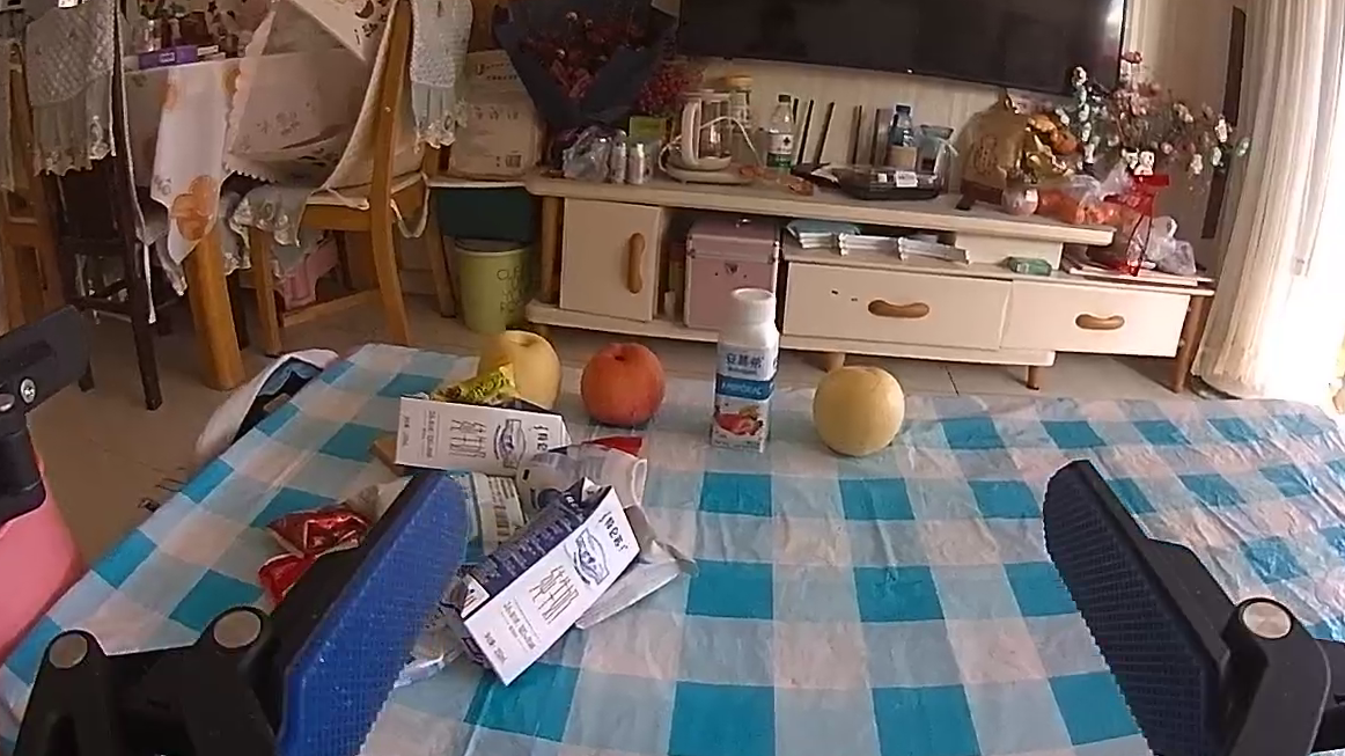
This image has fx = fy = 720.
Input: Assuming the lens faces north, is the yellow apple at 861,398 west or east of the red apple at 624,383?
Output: east
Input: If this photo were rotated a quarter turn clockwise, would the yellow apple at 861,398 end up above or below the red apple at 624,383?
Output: below
